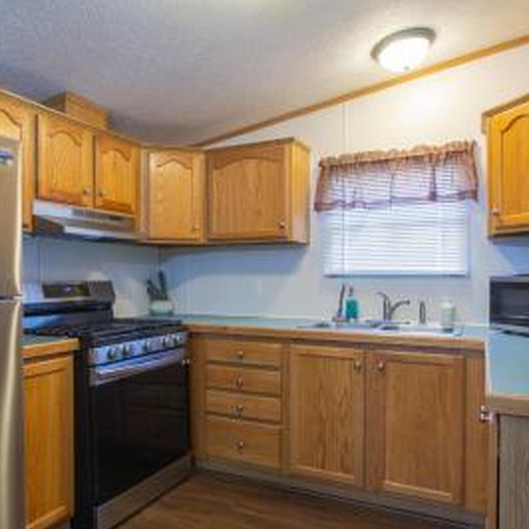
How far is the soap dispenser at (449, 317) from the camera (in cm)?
288.9
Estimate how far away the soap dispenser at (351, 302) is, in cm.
323.2
